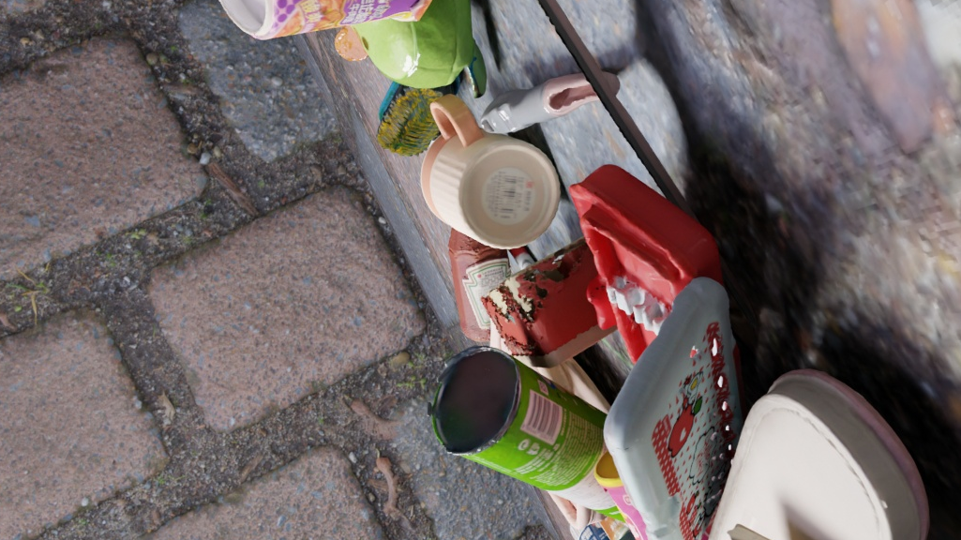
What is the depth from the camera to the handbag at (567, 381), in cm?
77.6
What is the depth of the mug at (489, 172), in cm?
64.4
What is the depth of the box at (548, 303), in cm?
58.8
